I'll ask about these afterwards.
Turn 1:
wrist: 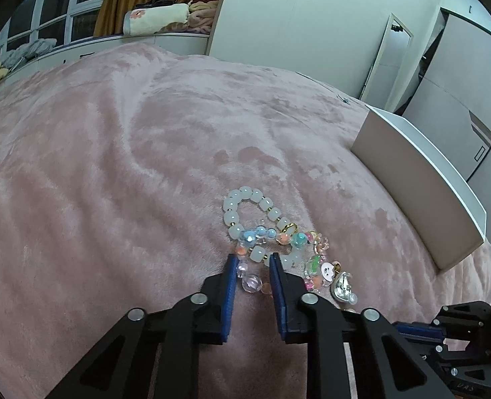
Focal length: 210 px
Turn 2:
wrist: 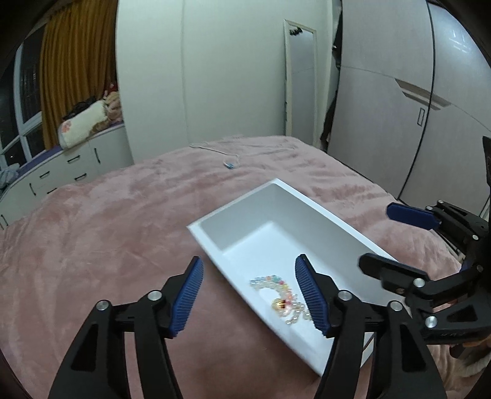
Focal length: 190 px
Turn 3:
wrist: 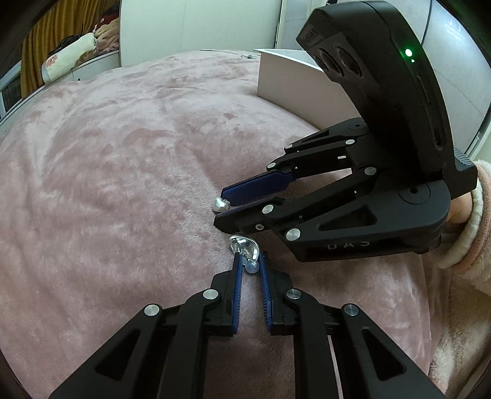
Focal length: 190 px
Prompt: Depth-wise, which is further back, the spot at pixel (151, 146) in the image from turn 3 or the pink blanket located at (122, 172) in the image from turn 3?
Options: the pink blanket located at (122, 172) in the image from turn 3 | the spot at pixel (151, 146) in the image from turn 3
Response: the spot at pixel (151, 146) in the image from turn 3

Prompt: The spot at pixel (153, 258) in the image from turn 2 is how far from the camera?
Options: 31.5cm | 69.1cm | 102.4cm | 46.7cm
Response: 31.5cm

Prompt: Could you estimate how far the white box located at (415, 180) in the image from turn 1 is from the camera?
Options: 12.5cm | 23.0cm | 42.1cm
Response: 23.0cm

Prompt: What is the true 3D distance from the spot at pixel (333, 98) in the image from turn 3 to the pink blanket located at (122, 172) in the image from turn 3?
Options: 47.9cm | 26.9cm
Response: 26.9cm

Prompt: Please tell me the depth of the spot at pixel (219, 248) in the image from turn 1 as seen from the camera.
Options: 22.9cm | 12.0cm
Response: 12.0cm

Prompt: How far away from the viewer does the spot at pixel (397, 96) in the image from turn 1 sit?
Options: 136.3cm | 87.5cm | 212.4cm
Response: 136.3cm

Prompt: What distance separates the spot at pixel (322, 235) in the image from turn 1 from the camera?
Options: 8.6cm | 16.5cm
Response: 16.5cm

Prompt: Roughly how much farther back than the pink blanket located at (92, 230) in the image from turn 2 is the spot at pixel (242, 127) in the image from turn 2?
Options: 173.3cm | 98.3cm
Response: 98.3cm

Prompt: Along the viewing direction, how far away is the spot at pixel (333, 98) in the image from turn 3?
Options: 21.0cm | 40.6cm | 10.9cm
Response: 21.0cm

